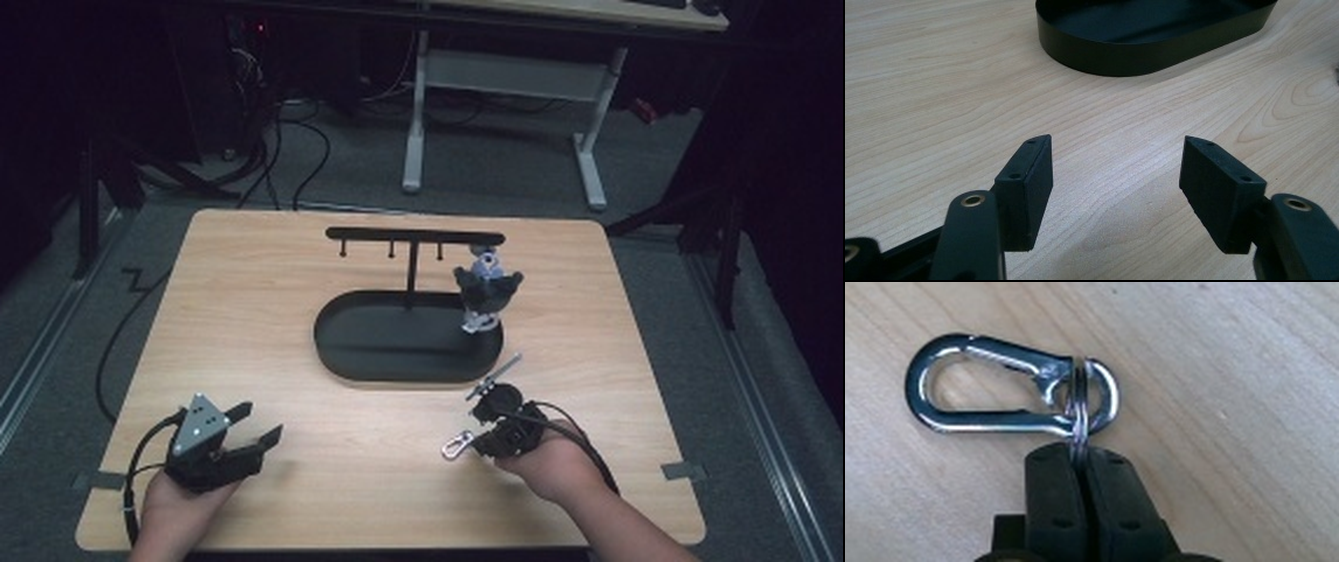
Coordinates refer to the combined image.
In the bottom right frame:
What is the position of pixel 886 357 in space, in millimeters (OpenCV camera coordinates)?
(-49, -16, 122)

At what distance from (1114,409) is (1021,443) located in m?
0.023

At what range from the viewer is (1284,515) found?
0.120 meters

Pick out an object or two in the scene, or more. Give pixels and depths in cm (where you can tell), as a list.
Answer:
- silver carabiner clip (987,388): 12.1 cm
- small split ring (1080,398)

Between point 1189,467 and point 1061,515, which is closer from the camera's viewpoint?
point 1061,515

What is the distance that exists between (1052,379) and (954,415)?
0.080ft

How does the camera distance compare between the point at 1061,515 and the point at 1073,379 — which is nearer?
the point at 1061,515

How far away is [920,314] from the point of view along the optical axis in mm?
123

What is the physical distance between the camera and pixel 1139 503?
83mm

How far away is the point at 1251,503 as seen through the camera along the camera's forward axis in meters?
0.120

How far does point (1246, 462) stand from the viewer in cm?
12.1

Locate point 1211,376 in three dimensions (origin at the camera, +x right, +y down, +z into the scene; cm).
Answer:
(2.6, -1.0, 12.2)

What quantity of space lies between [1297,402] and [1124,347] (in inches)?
1.57

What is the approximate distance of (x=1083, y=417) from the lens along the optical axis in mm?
107

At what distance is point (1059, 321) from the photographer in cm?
12.3

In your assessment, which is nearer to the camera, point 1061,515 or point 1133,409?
point 1061,515

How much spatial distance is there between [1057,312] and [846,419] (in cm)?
5.7

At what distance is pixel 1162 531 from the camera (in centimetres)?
7.7
